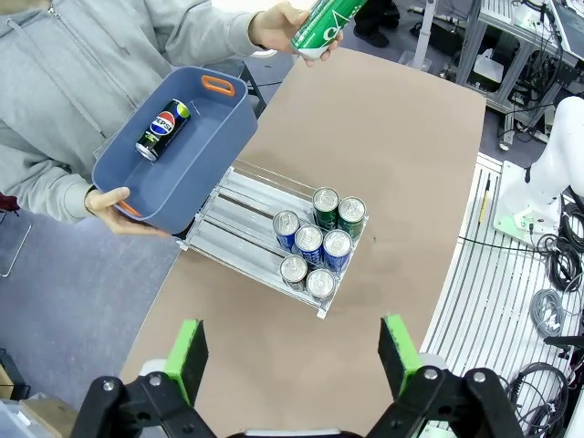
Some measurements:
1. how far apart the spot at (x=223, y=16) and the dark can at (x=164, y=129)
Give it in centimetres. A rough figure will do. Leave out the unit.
26
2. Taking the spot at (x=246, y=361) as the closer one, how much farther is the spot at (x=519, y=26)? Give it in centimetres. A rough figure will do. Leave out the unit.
48
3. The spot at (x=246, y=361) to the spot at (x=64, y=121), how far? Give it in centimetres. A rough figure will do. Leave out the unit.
62
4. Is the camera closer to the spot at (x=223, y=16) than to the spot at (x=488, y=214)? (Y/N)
Y
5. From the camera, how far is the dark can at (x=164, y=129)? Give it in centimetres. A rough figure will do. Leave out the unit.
57
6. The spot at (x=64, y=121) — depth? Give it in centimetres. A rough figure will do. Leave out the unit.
50
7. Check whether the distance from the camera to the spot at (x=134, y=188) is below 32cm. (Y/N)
N
